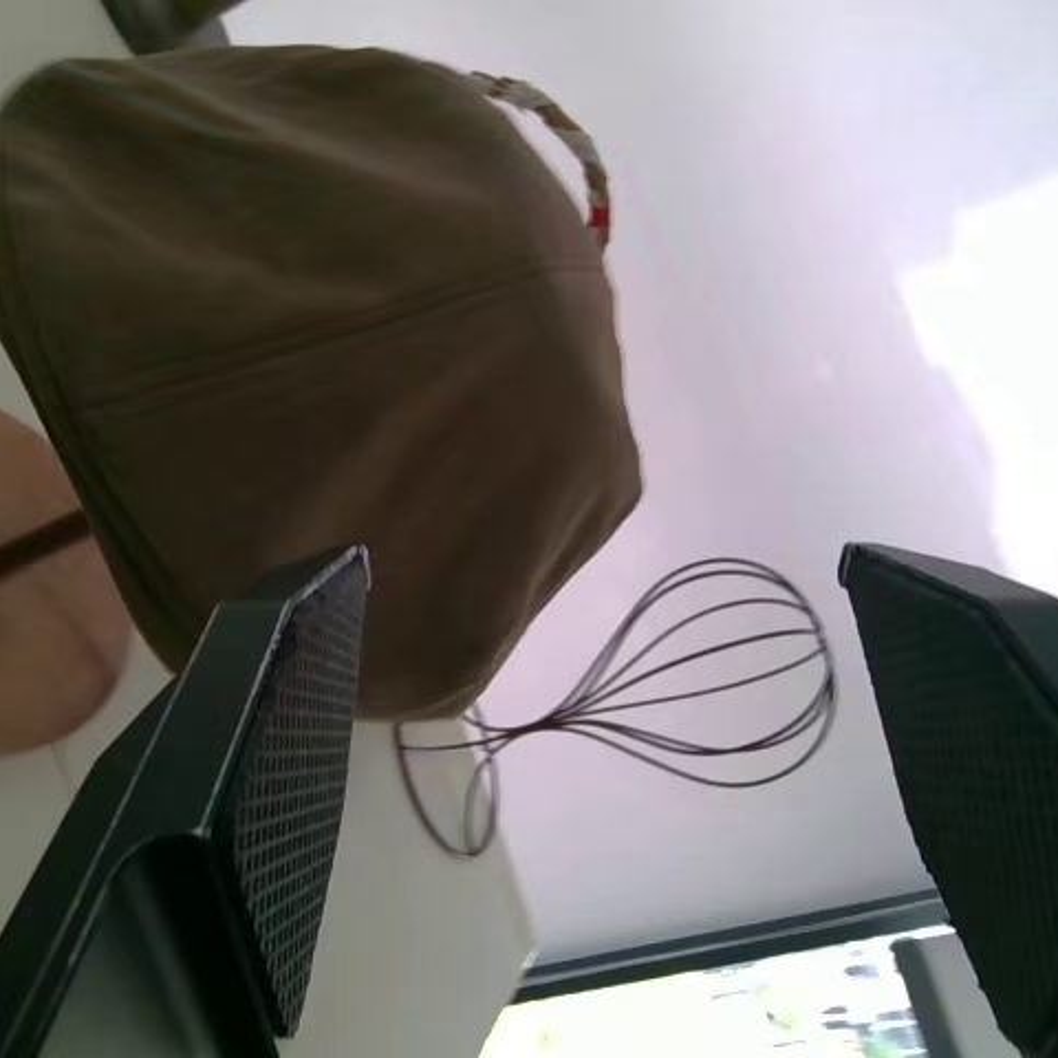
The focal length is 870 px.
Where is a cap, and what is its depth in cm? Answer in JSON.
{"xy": [307, 329], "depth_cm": 19.0}
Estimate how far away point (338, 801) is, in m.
0.090
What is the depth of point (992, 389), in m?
0.646
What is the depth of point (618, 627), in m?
0.729
